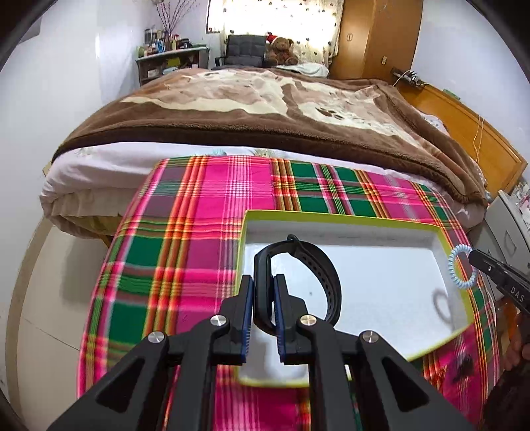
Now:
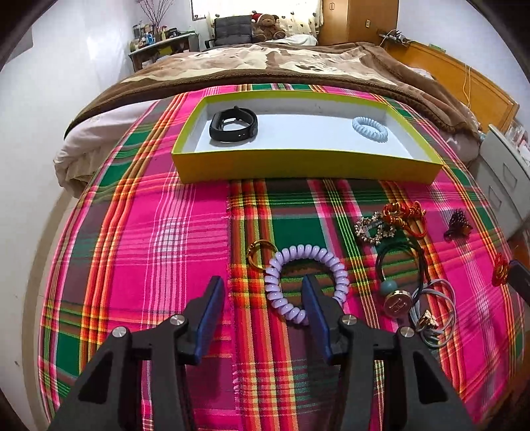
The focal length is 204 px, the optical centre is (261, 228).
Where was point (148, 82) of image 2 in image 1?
[153, 110]
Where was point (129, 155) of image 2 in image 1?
[141, 291]
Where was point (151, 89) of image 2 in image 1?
[155, 127]
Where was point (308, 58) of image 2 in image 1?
[325, 97]
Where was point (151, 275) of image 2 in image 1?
out of view
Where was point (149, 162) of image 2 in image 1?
[179, 324]
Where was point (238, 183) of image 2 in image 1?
hidden
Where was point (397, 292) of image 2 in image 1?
out of view
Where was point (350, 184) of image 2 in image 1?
hidden
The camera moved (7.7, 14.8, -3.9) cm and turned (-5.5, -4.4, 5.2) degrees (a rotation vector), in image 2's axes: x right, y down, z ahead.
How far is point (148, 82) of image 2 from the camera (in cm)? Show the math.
Match in image 1: (153, 110)
Lens distortion: too large to triangulate
Estimated depth ≈ 51.6 cm
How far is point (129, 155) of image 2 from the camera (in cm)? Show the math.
Match in image 1: (141, 291)
Lens distortion: too large to triangulate
Estimated depth ≈ 21.3 cm
